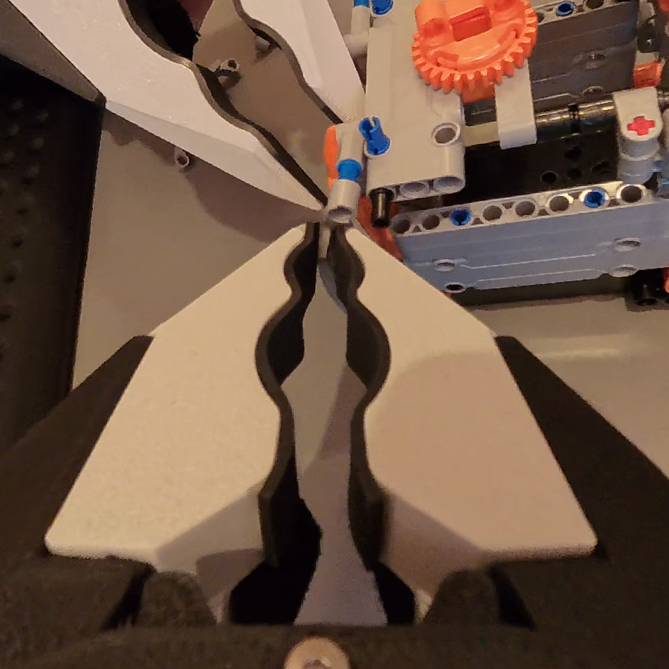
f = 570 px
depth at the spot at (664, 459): 17.8 cm
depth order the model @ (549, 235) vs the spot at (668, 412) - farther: The spot at (668, 412)
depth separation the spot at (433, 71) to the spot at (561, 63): 2.2 cm
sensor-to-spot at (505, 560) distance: 6.6 cm
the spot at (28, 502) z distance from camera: 6.9 cm
